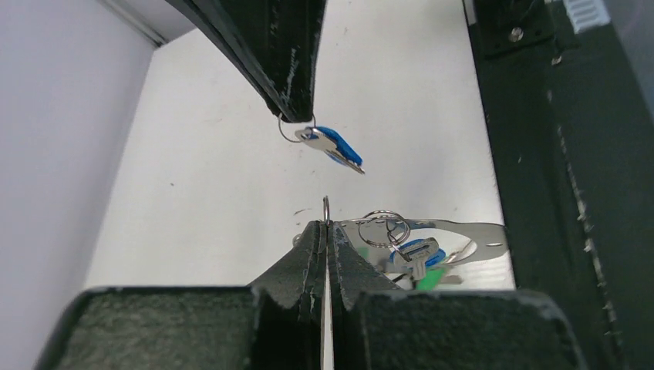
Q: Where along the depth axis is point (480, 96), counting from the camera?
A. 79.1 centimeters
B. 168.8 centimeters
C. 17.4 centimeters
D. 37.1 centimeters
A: D
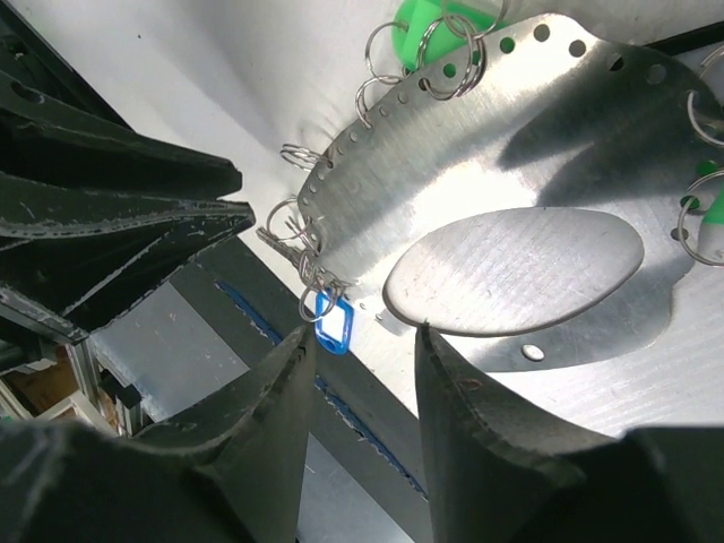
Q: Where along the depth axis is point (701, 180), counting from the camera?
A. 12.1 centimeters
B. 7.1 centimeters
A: A
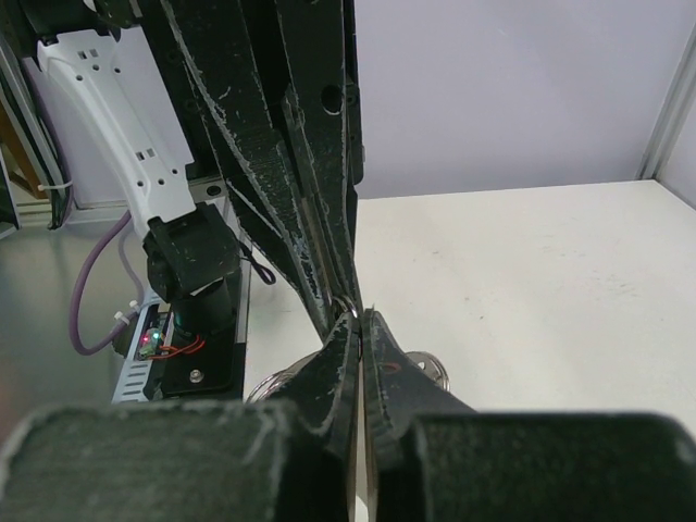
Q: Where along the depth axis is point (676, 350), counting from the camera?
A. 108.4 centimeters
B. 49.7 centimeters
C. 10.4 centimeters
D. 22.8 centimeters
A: B
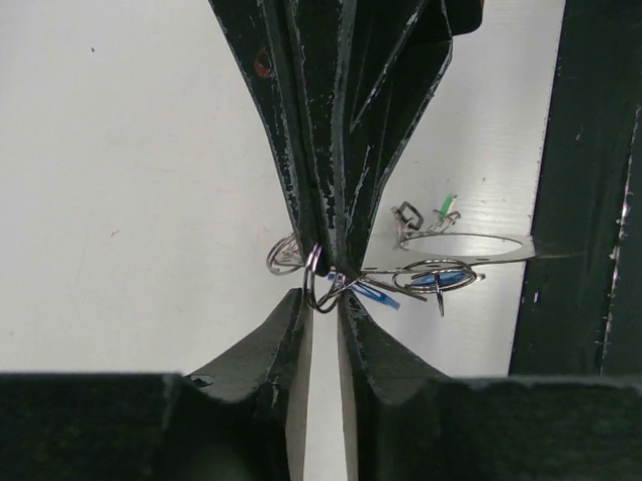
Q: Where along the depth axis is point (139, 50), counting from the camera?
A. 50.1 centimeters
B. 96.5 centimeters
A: A
